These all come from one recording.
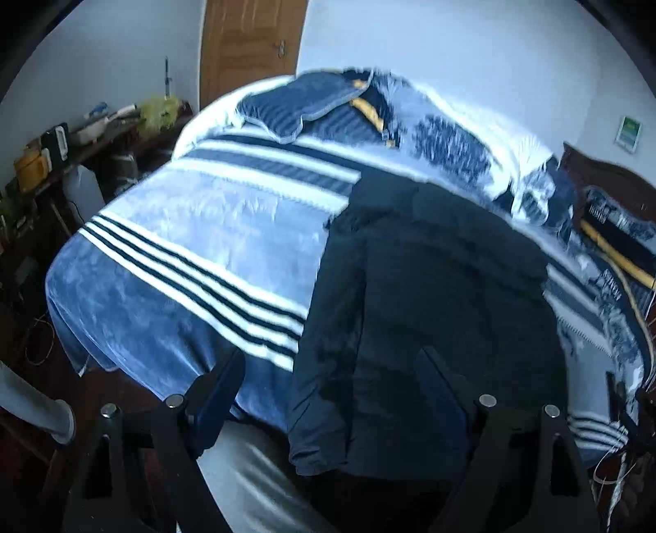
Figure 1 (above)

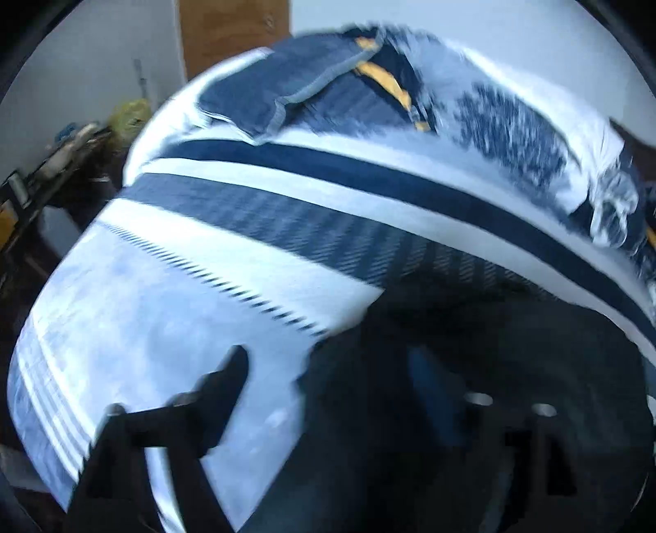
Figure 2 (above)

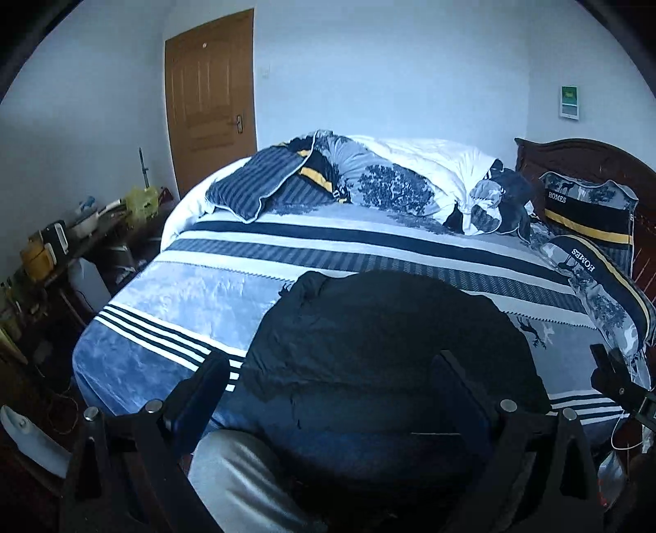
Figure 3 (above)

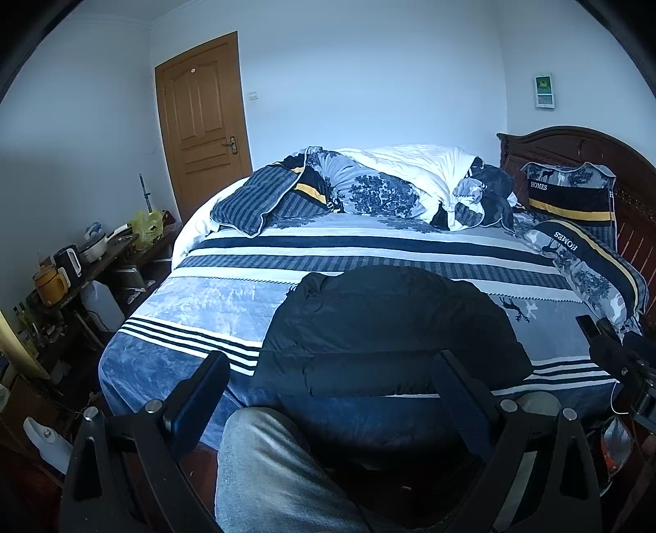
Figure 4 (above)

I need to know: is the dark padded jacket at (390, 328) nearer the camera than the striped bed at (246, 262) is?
Yes

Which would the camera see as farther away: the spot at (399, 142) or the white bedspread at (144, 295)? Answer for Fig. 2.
The spot at (399, 142)

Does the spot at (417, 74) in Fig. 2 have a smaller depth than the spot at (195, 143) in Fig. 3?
Yes

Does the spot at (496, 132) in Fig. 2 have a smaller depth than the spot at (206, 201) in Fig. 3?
Yes

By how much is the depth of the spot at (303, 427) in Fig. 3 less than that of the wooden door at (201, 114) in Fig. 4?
143.0 cm

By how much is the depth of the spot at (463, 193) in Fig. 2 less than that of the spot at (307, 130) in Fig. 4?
148.4 cm

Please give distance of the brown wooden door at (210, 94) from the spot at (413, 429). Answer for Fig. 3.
Approximately 253.8 cm

